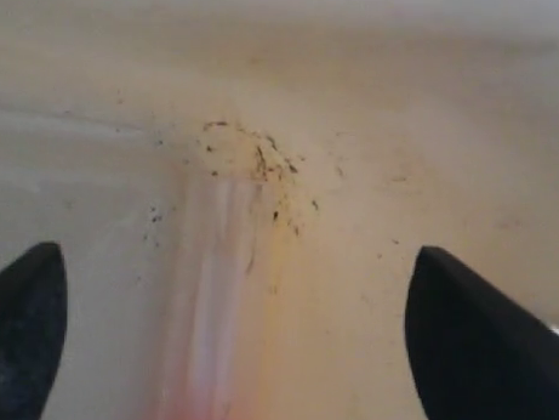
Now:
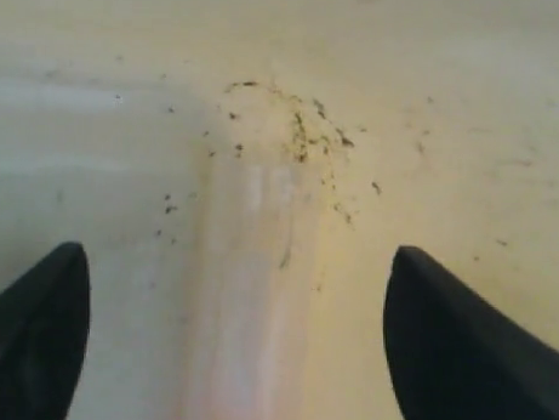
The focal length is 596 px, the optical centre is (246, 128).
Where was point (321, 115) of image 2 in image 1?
[274, 148]
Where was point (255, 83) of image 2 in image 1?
[225, 123]
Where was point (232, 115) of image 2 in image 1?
[209, 148]
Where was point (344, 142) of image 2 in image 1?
[291, 169]
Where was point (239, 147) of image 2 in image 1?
[215, 173]
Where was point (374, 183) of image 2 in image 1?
[313, 202]
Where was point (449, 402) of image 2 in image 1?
on the gripper
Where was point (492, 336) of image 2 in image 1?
on the gripper
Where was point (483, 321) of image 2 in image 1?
on the gripper
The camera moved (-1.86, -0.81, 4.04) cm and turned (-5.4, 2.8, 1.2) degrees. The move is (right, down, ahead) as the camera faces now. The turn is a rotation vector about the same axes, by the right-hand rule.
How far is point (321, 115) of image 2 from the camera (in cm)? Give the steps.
In image 1: (274, 148)
Lens distortion: small
Without the rotation = (274, 148) rotated by (5.4, -2.8, -1.2) degrees = (245, 91)
Shift in x = 245 - 321 = -76 px
Pixels from centre = 245 - 246 = -1 px
Depth = (focal length * move right - pixels from centre * move ahead) / shift = (596 * (-1.86) - (-1) * 4.04) / (-76) = (-1108.56 - (-4.04)) / (-76) = -1104.52 / (-76) = 14.5 cm
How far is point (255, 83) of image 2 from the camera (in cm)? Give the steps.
In image 1: (225, 123)
Lens distortion: small
Without the rotation = (225, 123) rotated by (5.4, -2.8, -1.2) degrees = (195, 67)
Shift in x = 195 - 255 = -60 px
Pixels from centre = 195 - 246 = -51 px
Depth = (focal length * move right - pixels from centre * move ahead) / shift = (596 * (-1.86) - (-51) * 4.04) / (-60) = (-1108.56 - (-206.04)) / (-60) = -902.52 / (-60) = 15.0 cm
